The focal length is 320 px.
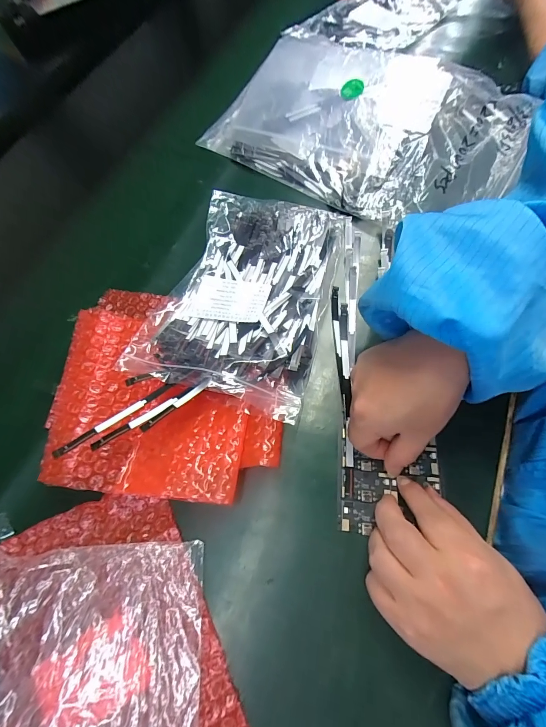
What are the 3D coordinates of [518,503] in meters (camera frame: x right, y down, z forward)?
(0.172, 0.098, 0.226)

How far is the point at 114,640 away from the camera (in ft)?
0.711

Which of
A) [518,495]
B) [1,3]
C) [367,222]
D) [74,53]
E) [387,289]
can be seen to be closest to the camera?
[387,289]

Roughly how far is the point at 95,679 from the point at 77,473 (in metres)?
0.129

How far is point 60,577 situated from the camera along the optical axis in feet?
0.741

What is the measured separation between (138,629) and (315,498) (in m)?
0.148

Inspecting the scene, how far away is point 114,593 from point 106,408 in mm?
132

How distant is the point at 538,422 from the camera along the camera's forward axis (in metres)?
0.224

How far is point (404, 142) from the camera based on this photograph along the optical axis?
334 millimetres

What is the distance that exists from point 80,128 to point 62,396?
946mm

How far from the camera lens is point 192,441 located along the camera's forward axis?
245 millimetres

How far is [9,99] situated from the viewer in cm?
75.5

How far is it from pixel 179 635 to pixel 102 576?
0.222 feet

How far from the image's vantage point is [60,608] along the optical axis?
0.724 ft

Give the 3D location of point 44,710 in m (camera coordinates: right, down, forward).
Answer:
(-0.141, 0.216, 0.201)

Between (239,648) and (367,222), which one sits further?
(367,222)

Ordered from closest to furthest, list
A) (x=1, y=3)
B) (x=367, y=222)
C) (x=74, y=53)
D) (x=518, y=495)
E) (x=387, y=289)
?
(x=387, y=289) → (x=518, y=495) → (x=367, y=222) → (x=1, y=3) → (x=74, y=53)

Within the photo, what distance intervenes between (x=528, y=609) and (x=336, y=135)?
0.432 meters

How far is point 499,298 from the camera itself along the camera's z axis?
169mm

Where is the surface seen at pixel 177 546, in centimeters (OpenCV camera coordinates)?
(-7.0, 13.4, 23.6)

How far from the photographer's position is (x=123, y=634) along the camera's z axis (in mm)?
218

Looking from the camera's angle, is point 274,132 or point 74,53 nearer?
point 274,132

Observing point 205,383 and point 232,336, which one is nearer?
point 205,383
